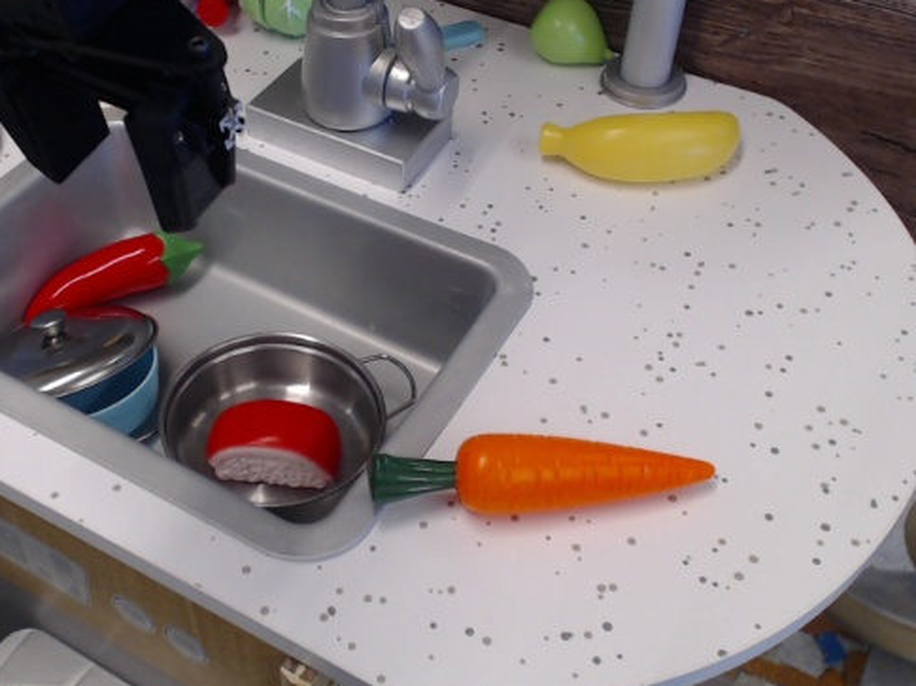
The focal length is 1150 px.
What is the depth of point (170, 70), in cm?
29.0
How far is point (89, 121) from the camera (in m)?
0.371
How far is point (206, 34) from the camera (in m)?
0.294
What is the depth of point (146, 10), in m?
0.303
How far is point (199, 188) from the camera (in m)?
0.339
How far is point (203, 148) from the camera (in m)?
0.317
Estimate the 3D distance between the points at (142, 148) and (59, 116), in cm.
6.0
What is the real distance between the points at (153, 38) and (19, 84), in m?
0.064
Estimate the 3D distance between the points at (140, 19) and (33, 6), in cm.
2.7
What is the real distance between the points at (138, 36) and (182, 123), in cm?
2.5
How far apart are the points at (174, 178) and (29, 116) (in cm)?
6.3
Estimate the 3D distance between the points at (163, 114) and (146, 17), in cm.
2.6
